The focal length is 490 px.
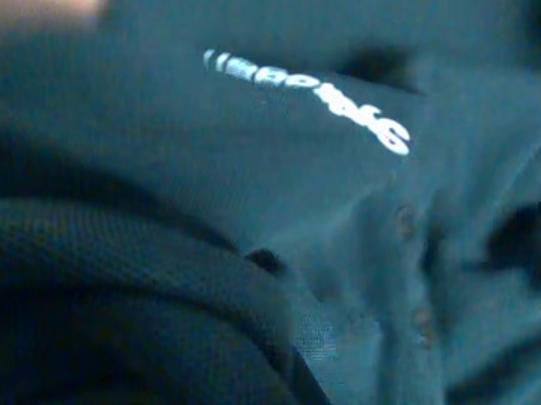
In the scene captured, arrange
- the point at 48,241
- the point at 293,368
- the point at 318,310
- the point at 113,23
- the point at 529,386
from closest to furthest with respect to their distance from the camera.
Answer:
the point at 293,368
the point at 48,241
the point at 113,23
the point at 318,310
the point at 529,386

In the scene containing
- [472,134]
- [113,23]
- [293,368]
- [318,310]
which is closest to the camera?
[293,368]

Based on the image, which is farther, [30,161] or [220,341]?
[30,161]

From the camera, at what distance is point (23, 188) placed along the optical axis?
134 mm

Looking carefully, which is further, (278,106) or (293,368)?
(278,106)

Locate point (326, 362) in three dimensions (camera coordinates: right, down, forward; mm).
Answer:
(20, 58, 180)

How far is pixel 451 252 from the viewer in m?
0.239

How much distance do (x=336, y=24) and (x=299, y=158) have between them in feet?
0.250

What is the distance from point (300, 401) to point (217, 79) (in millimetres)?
133

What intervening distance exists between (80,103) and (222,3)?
0.229 feet

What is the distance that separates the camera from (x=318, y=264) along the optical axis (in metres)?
0.188

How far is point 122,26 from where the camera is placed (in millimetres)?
159

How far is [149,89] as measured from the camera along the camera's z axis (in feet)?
0.532

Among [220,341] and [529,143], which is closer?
[220,341]

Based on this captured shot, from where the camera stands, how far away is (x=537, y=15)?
0.331 m

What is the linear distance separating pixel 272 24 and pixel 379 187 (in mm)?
82

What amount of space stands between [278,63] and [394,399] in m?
0.141

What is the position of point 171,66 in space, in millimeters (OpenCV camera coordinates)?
(-34, -47, 167)

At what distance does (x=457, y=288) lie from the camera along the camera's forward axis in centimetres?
23.4

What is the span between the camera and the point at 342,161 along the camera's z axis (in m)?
0.201

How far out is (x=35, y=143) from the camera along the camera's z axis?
0.136 metres

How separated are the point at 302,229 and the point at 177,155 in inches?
2.13

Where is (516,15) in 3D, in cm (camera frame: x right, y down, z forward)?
(15.8, -12.0, 31.7)
